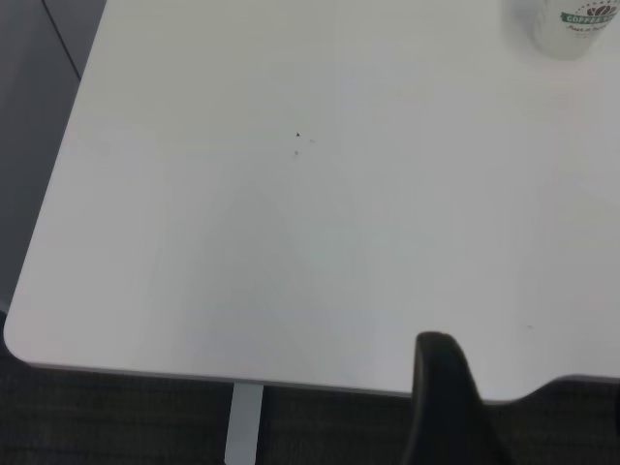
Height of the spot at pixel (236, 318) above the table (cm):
0.0
